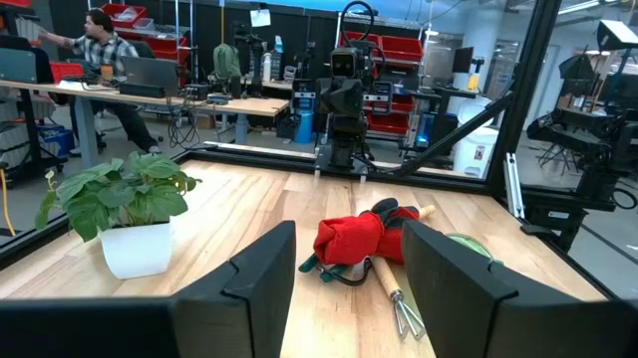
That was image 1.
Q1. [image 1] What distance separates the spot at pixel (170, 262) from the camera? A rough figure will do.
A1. 39 cm

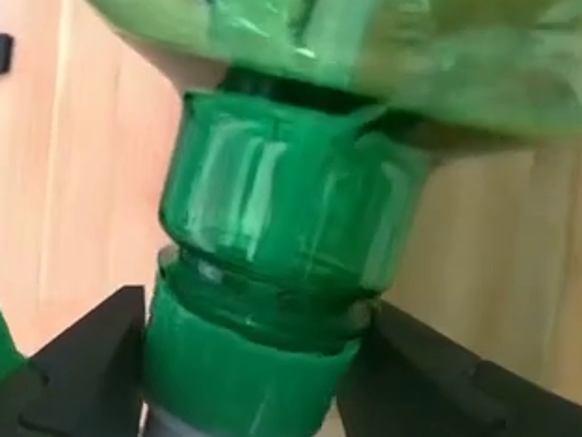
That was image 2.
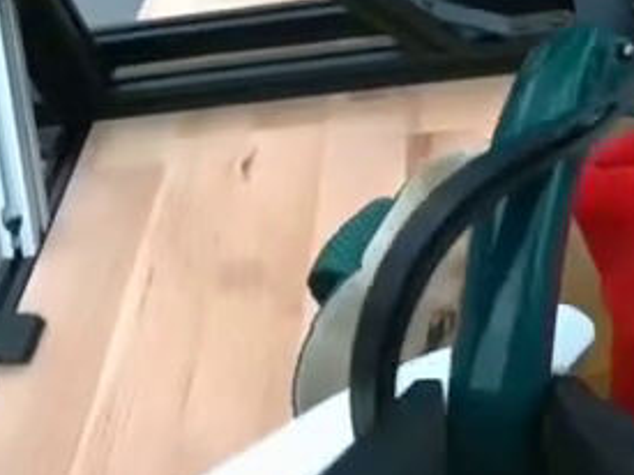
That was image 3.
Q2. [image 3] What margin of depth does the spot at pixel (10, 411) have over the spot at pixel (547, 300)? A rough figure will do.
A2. 26 cm

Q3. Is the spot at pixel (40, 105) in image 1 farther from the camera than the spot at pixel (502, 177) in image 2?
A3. Yep

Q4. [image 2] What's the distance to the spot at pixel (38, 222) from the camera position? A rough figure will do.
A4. 33 cm

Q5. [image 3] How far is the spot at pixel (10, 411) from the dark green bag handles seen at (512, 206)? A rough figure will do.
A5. 31 cm

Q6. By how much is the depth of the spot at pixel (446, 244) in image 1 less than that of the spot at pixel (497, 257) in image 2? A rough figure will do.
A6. 17 cm

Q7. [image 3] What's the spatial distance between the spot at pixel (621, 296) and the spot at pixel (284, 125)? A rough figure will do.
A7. 32 cm

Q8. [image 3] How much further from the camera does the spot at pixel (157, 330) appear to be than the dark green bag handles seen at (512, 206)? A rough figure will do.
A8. 26 cm

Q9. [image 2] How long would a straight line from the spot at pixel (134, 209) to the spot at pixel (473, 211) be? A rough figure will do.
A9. 16 cm

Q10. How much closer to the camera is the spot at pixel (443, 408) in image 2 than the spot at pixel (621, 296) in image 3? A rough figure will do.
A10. 7 cm

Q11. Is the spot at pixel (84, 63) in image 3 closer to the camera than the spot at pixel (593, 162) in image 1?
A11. Yep

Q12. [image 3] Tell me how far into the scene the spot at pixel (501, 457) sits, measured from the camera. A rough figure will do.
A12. 9 cm

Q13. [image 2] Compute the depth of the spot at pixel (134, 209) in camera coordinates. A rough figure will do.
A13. 31 cm

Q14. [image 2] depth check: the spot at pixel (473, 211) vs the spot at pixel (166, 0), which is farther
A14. The spot at pixel (473, 211)

